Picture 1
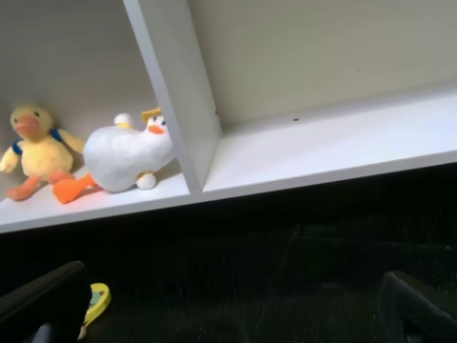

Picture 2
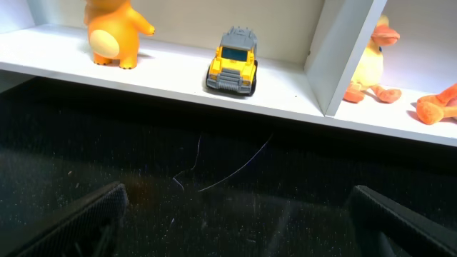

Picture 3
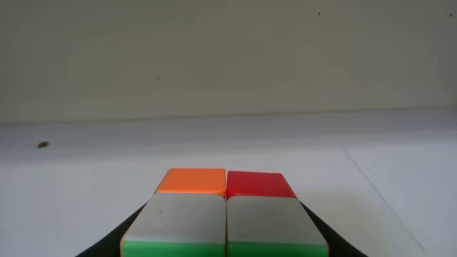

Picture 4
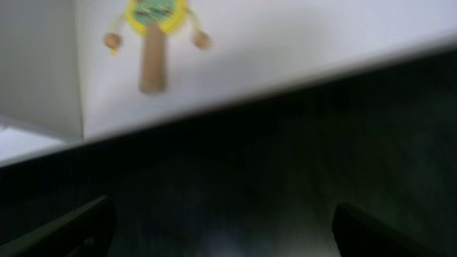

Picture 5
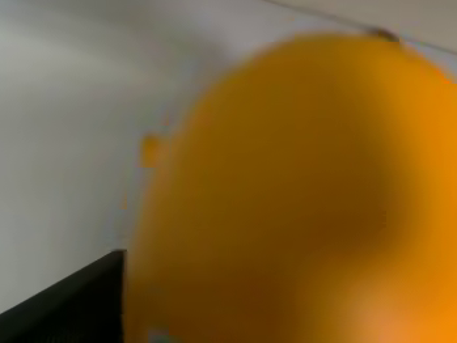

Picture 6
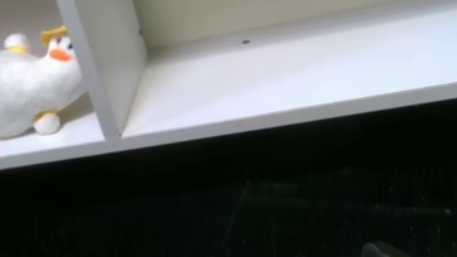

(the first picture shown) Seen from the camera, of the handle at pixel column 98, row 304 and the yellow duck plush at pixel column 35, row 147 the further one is the yellow duck plush.
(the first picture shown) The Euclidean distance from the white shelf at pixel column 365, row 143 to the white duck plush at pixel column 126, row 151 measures 259 millimetres.
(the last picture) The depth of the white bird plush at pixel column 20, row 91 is 319 millimetres.
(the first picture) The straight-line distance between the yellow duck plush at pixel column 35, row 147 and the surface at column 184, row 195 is 253 millimetres.
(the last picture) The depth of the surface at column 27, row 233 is 362 millimetres.
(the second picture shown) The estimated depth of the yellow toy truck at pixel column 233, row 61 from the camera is 285 millimetres.
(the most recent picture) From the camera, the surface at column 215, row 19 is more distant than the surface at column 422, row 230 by 163 millimetres.
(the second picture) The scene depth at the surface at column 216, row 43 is 445 millimetres.
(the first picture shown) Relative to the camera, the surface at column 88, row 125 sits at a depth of 483 millimetres.
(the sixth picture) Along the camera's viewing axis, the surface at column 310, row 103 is 311 millimetres out.
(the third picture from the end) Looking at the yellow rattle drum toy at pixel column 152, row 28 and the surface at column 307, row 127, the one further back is the surface at column 307, row 127.
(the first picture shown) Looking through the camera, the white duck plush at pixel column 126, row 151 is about 344 millimetres away.
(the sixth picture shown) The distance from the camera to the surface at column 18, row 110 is 325 millimetres.
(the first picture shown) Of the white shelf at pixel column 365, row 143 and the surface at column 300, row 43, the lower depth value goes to the white shelf at pixel column 365, row 143.
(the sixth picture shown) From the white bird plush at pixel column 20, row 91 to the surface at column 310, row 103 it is 229 millimetres.
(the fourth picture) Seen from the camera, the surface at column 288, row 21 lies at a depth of 191 millimetres.
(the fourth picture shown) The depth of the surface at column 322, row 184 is 241 millimetres.
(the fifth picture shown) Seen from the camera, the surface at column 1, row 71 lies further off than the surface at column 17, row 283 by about 38 millimetres.
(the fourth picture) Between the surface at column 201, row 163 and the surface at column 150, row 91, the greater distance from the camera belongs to the surface at column 201, row 163.
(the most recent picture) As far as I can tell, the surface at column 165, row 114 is 334 millimetres from the camera.
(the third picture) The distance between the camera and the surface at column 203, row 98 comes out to 245 millimetres.
